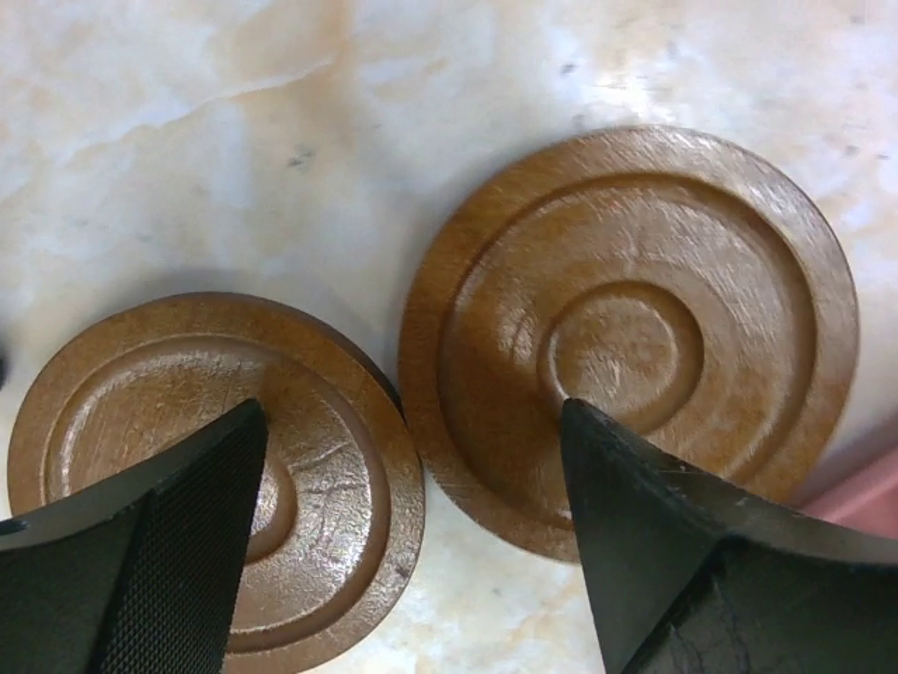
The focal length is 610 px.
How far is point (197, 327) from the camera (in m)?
0.147
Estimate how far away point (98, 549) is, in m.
0.069
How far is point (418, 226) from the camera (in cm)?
15.1
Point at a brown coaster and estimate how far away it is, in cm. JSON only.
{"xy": [634, 280], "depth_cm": 14.6}
